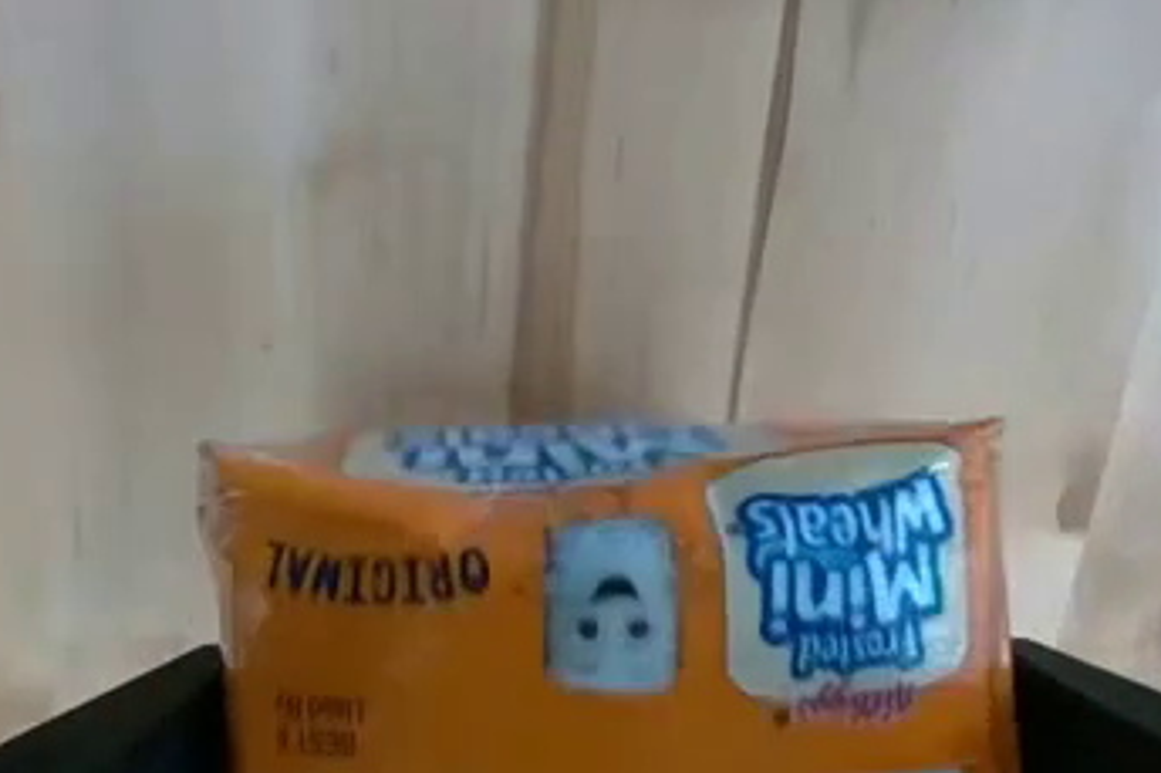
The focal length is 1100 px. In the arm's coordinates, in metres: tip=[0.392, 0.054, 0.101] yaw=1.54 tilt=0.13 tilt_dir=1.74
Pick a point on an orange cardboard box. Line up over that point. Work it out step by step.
Orange cardboard box: pixel (612, 707)
Where the gripper would land: (645, 704)
Error right in the picture ≈ -0.006 m
Error up in the picture ≈ 0.009 m
Picture right, in the arm's axes = (cos(yaw), sin(yaw)) = (cos(1.54), sin(1.54)) = (0.031, 1.000)
Picture up, in the arm's axes = (-sin(yaw), cos(yaw)) = (-1.000, 0.031)
Move = error right * picture right + error up * picture up = -0.006 * (0.031, 1.000) + 0.009 * (-1.000, 0.031) = (-0.009, -0.006) m
New position = tip + move = (0.392, 0.054) + (-0.009, -0.006) = (0.383, 0.048) m
Distance to move = sqrt((-0.009)^2 + (-0.006)^2) = 0.011 m
Lined up before the move (within 0.02 m)? 0.011 < 0.02, so yes
